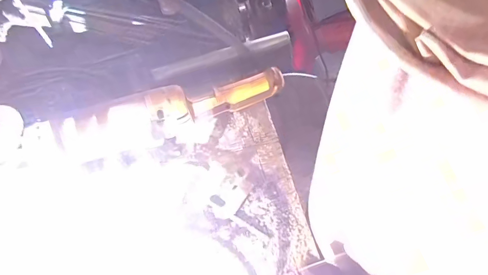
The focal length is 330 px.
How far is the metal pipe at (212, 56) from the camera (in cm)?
48.9
